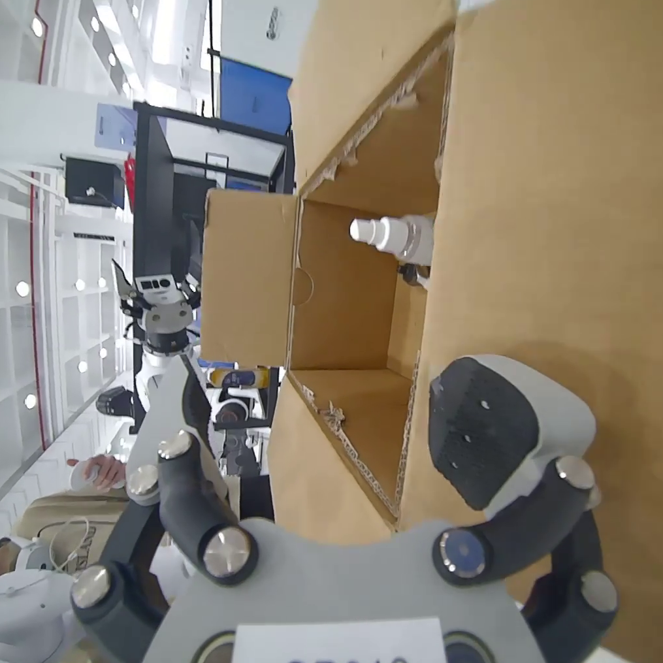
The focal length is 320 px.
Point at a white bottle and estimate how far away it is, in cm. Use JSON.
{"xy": [405, 238], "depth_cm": 26.5}
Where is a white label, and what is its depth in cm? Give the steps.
Pixel: (379, 643)
Edges: (234, 643), (443, 643)
Size in the image = 443 − 234 = 209 px
Real size ≈ 3.3 cm
Distance = focal length × real size ÷ size in the image = 320 × 3.3 ÷ 209 = 5.1 cm
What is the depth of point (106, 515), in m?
0.755
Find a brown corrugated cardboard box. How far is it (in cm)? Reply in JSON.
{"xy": [612, 219], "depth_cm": 9.1}
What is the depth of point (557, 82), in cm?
10.0
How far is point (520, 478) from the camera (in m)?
0.074
